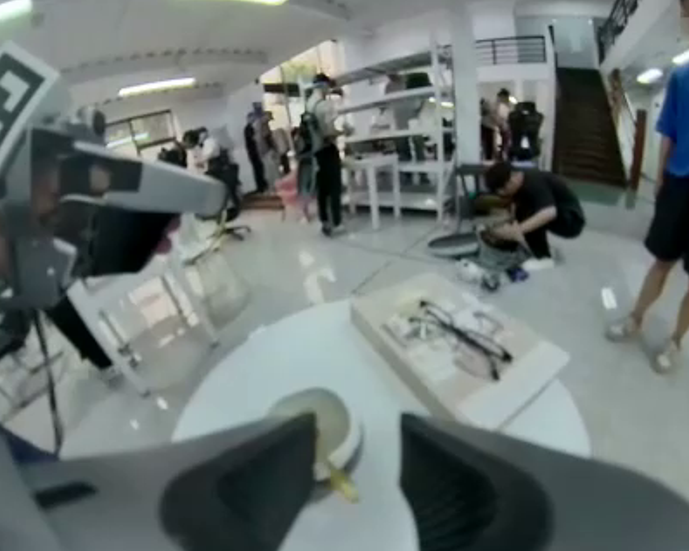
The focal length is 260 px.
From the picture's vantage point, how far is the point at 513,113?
2.997m

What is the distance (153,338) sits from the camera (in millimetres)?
1731

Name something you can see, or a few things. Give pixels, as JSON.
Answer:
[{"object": "spoon", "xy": [333, 480]}]

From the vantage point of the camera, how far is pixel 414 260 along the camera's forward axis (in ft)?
6.712

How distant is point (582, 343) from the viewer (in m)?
1.002

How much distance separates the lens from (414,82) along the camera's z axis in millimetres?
2488

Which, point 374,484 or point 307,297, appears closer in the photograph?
point 374,484

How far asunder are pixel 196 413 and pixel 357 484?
228 millimetres

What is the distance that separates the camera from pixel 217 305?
1869 mm

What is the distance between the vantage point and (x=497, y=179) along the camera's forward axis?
153.0 centimetres

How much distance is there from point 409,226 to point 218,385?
8.891 feet

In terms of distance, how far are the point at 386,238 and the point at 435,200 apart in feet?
3.147

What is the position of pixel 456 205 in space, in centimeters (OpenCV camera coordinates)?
(138.1, -88.4, 302.3)

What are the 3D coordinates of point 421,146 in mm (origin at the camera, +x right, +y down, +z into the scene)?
(1093, -1868, 3451)

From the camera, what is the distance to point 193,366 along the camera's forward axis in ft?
4.617

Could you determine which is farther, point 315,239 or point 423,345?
point 315,239

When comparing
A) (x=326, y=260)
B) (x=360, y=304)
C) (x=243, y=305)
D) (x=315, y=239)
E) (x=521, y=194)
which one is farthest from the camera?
(x=315, y=239)

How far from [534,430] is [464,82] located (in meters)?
3.369
